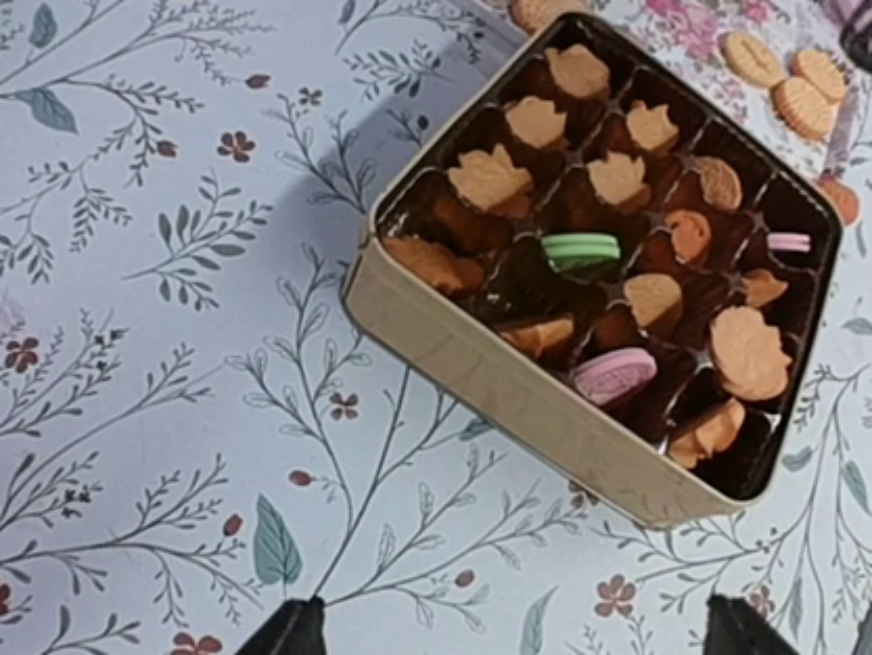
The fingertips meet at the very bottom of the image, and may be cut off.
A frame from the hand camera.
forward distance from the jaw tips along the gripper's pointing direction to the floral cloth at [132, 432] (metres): 0.118
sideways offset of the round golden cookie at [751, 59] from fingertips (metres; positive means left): -0.158
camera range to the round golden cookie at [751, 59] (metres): 0.449
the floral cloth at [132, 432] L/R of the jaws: left
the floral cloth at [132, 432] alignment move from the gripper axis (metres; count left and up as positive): 0.138, -0.062
